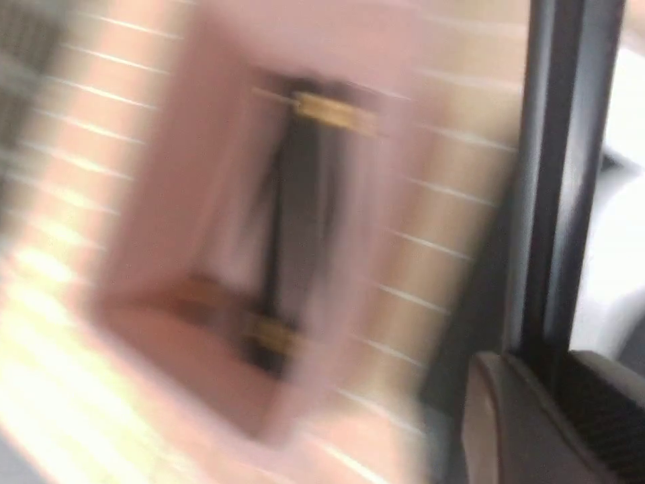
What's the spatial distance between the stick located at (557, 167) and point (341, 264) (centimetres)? 31.6
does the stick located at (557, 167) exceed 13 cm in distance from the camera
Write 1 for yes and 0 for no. 0
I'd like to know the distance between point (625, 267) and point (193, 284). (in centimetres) 29.3
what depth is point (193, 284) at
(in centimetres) 46.7
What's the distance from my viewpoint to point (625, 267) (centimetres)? 32.2
